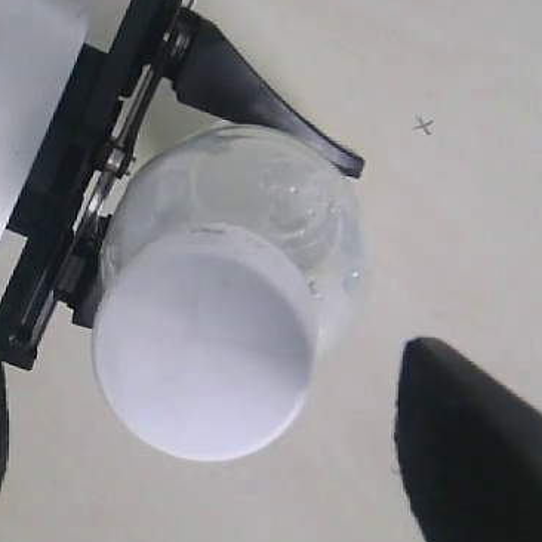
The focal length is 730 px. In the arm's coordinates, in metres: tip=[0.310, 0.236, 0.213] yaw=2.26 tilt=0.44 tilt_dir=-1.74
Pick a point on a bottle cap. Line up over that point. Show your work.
Bottle cap: pixel (202, 344)
Where the gripper would land: (215, 385)
Error right in the picture ≈ -0.003 m
Error up in the picture ≈ 0.006 m
Picture right, in the arm's axes = (cos(yaw), sin(yaw)) = (cos(2.26), sin(2.26)) = (-0.636, 0.772)
Picture up, in the arm's axes = (-sin(yaw), cos(yaw)) = (-0.772, -0.636)
Move = error right · picture right + error up · picture up = -0.003 · (-0.636, 0.772) + 0.006 · (-0.772, -0.636) = (-0.003, -0.006) m
Goal = tip + move = (0.310, 0.236) + (-0.003, -0.006) = (0.307, 0.230) m
Length of the move = √((-0.003)² + (-0.006)²) = 0.007 m
Already lined up (within 0.02 m)? 0.007 < 0.02, so yes
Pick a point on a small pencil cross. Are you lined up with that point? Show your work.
Small pencil cross: pixel (425, 128)
Where the gripper would land: (215, 385)
Error right in the picture ≈ 0.038 m
Error up in the picture ≈ 0.058 m
Picture right, in the arm's axes = (cos(yaw), sin(yaw)) = (cos(2.26), sin(2.26)) = (-0.636, 0.772)
Picture up, in the arm's axes = (-sin(yaw), cos(yaw)) = (-0.772, -0.636)
Move = error right · picture right + error up · picture up = 0.038 · (-0.636, 0.772) + 0.058 · (-0.772, -0.636) = (-0.069, -0.008) m
Goal = tip + move = (0.310, 0.236) + (-0.069, -0.008) = (0.241, 0.228) m
Length of the move = √((-0.069)² + (-0.008)²) = 0.069 m
Lined up (within 0.02 m)? 0.069 ≥ 0.02, so no
